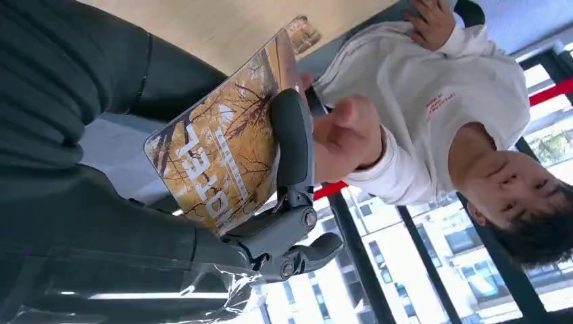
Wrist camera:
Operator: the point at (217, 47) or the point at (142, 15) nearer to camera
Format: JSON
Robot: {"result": "point at (142, 15)"}
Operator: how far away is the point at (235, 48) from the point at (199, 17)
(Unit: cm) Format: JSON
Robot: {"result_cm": 9.6}
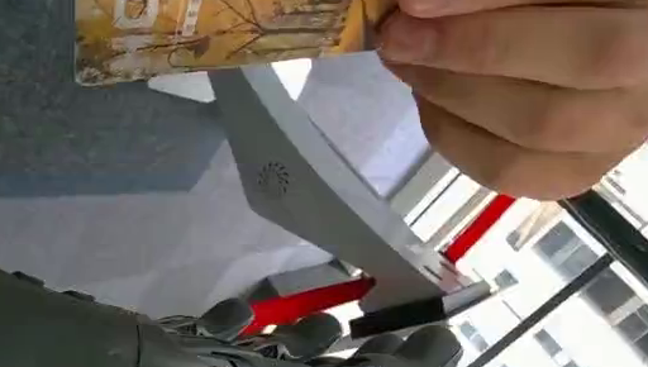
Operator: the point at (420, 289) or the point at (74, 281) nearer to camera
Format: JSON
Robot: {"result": "point at (420, 289)"}
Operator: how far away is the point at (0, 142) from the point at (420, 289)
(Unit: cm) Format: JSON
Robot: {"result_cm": 116.2}
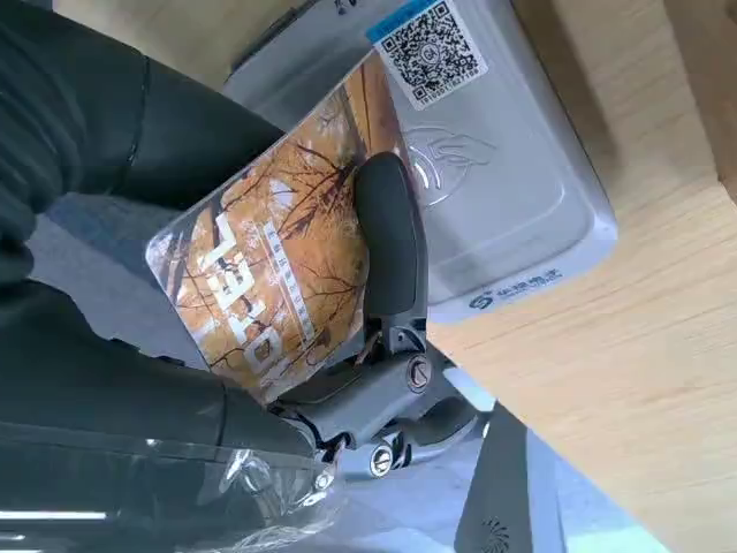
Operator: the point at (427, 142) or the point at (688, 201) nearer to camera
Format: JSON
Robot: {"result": "point at (427, 142)"}
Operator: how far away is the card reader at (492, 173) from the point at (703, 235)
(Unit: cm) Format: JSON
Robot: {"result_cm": 10.1}
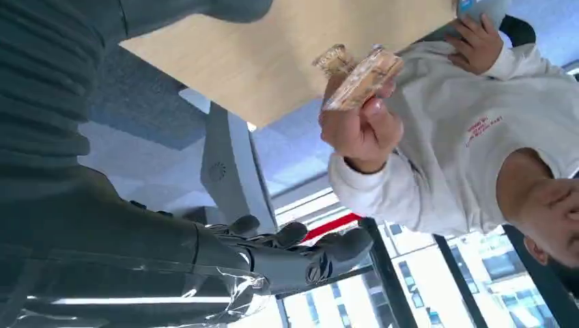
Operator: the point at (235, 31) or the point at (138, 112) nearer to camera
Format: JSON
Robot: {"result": "point at (235, 31)"}
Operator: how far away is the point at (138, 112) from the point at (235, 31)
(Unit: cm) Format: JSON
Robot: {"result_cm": 150.0}
